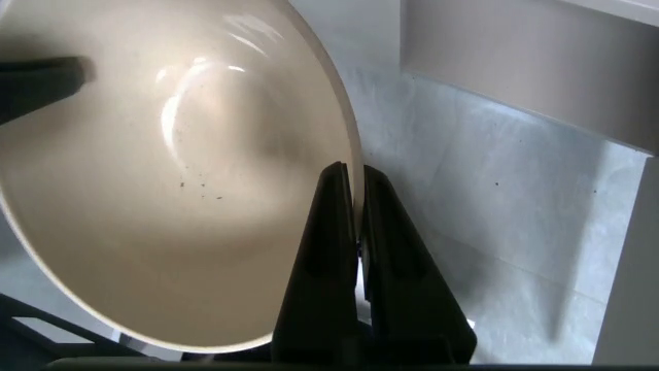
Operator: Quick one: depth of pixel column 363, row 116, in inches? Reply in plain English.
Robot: The camera sees pixel column 363, row 116 at a depth of 27.5 inches.
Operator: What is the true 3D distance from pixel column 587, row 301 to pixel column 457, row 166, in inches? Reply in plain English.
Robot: The straight-line distance between pixel column 587, row 301 and pixel column 457, row 166 is 13.5 inches.
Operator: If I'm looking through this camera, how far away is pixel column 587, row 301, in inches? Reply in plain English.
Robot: Measured from the camera, pixel column 587, row 301 is 24.5 inches away.
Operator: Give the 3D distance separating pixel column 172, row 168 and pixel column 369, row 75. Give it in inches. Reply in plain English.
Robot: The 3D distance between pixel column 172, row 168 and pixel column 369, row 75 comes to 22.6 inches.
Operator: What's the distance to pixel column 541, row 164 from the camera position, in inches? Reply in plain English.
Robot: Pixel column 541, row 164 is at a depth of 24.9 inches.
